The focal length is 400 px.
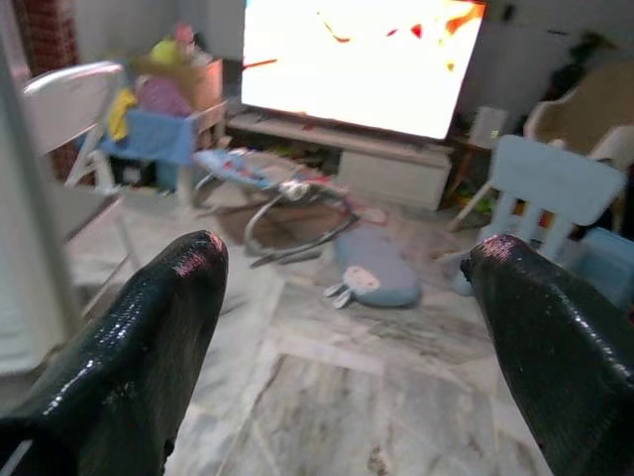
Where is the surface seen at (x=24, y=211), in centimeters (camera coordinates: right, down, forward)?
(-44.7, -3.3, 61.6)

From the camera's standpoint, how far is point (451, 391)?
3.734 feet

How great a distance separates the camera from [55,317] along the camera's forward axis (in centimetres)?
72.8

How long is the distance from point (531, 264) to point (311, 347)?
117.6 cm

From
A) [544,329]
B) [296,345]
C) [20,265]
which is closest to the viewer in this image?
[544,329]

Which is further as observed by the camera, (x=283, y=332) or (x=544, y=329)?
(x=283, y=332)

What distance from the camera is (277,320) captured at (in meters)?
1.287

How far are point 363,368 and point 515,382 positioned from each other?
1146 millimetres

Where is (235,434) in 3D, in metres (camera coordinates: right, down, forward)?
(-0.190, 0.469, 0.941)

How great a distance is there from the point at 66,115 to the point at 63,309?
38.5 cm

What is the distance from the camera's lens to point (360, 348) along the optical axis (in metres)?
1.233

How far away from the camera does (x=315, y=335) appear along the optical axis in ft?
4.109

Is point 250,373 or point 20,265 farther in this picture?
point 250,373

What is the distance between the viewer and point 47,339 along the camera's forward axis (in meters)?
0.723

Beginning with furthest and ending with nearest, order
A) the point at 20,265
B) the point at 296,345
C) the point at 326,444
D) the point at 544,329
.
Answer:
1. the point at 296,345
2. the point at 326,444
3. the point at 20,265
4. the point at 544,329

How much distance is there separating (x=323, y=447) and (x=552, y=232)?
0.935 m

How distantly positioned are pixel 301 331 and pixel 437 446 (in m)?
0.489

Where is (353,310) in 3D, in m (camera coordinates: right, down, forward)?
(0.124, 0.263, 1.381)

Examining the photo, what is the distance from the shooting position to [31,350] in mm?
702

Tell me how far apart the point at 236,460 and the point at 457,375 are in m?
0.670

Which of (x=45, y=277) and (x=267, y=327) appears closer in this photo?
(x=45, y=277)

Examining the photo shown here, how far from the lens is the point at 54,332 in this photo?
2.417 ft

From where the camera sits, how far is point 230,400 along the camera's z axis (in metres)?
1.019
